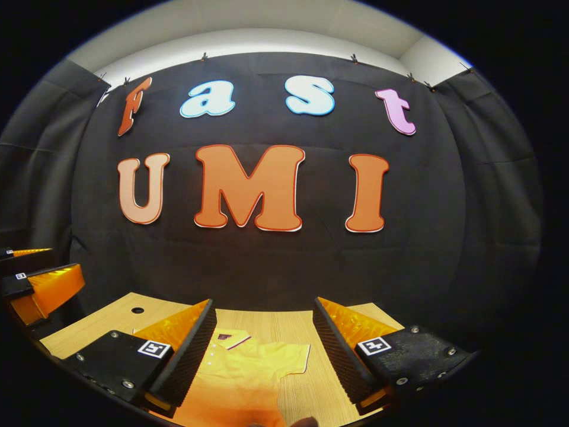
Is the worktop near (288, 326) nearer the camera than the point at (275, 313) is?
Yes
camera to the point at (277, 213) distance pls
58cm
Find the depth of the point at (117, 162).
50cm
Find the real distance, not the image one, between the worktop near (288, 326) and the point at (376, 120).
88cm
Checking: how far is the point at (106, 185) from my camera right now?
49cm
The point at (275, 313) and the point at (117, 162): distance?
90cm
